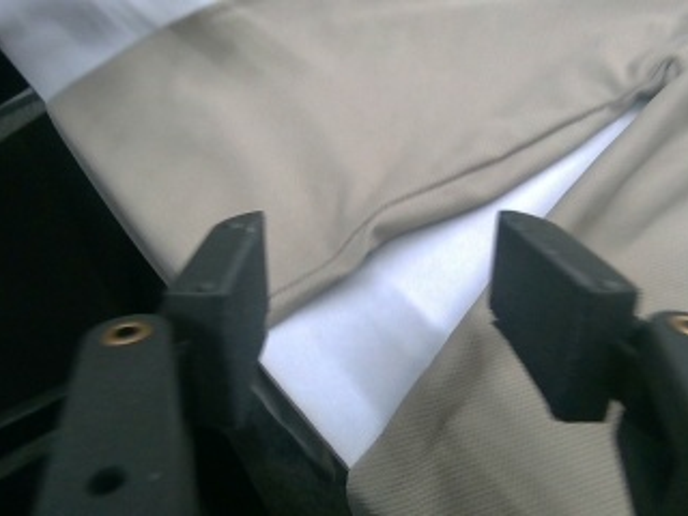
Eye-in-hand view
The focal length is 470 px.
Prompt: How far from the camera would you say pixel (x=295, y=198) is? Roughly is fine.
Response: approximately 16 centimetres

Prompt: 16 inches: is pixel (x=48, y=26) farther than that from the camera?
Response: no

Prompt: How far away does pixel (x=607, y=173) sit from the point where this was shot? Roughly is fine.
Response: approximately 15 centimetres

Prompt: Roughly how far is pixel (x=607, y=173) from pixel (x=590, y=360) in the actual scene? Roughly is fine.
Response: approximately 10 centimetres

